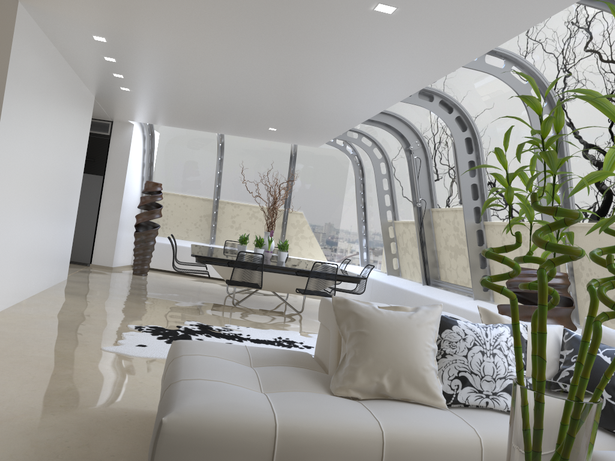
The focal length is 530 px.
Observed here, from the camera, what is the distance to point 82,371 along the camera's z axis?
3.91 meters

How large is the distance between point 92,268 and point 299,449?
9076mm

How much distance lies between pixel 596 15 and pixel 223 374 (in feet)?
12.6

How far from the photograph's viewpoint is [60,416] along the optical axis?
9.93 feet

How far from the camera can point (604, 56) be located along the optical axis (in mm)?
4431

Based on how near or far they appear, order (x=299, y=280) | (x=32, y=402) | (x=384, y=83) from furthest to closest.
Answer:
(x=299, y=280) → (x=384, y=83) → (x=32, y=402)

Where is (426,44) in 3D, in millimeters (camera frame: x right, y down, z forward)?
(963, -1509, 4324)

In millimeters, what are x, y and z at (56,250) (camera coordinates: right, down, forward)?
(-3499, 272, 7432)

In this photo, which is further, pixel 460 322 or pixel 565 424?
pixel 460 322

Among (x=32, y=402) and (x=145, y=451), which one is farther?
(x=32, y=402)

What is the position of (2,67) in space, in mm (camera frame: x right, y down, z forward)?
(-2676, -1431, 4676)

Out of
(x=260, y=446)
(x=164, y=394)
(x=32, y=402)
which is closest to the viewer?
(x=260, y=446)

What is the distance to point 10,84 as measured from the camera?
15.7ft

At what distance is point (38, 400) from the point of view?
10.6ft

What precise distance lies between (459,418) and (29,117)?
5038 mm

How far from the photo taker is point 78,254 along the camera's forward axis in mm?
10473

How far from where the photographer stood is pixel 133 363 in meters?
4.30

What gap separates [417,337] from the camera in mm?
2688

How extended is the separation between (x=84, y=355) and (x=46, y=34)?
342 centimetres

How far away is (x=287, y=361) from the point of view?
3.11m

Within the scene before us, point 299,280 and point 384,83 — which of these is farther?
point 299,280

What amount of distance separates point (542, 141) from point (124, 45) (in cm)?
522

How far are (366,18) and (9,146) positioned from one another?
3.49 meters
